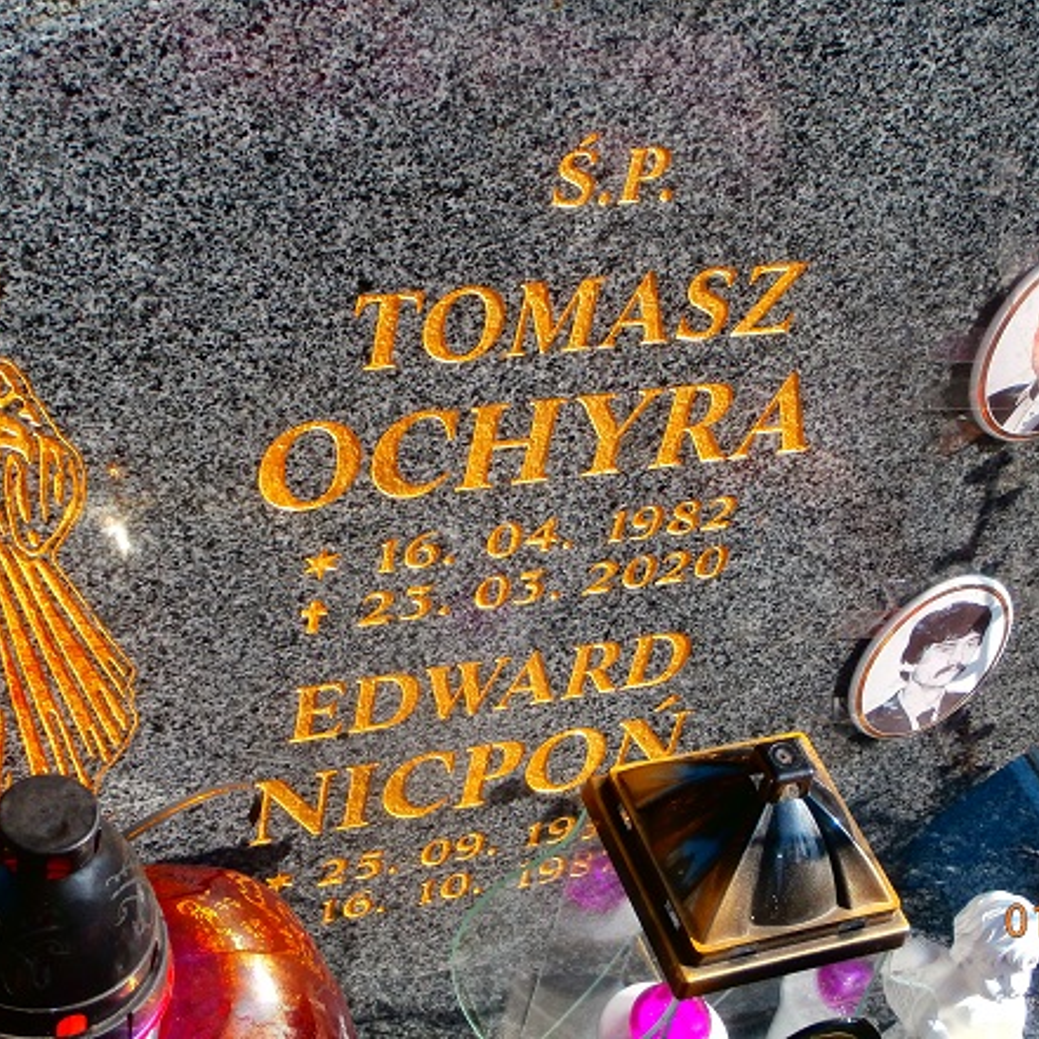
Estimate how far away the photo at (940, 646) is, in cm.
107.6
